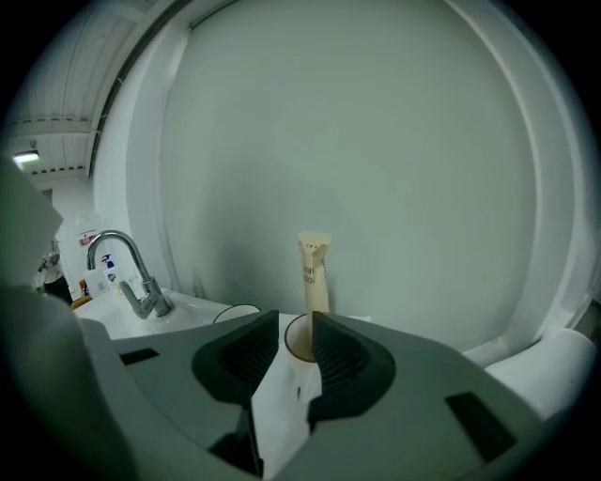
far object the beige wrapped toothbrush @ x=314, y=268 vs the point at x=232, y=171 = the point at x=232, y=171
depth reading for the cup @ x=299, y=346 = 144 millimeters
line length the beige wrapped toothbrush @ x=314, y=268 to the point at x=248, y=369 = 113 millimeters
